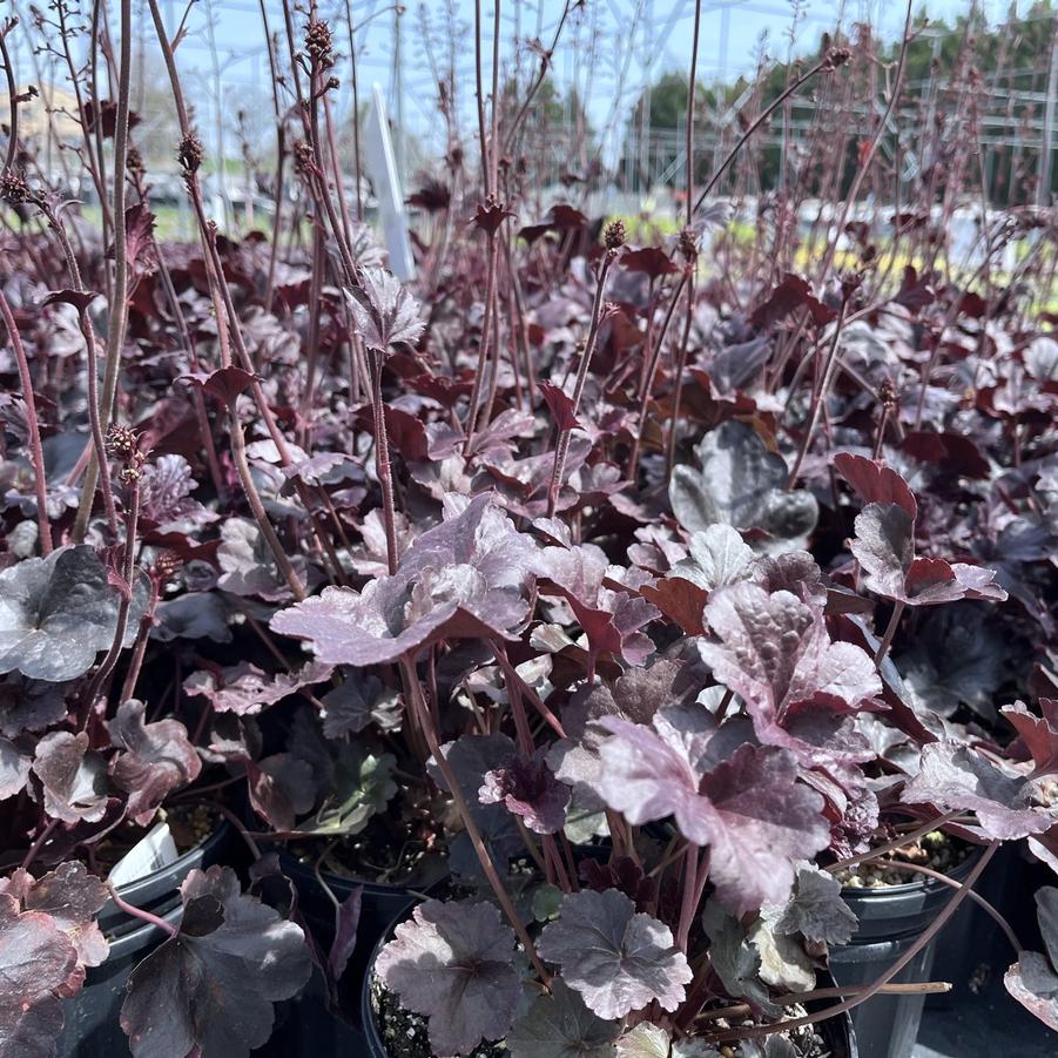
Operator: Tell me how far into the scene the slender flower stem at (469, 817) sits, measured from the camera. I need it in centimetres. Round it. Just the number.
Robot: 61
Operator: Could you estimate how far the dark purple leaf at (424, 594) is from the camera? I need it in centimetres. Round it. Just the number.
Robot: 54
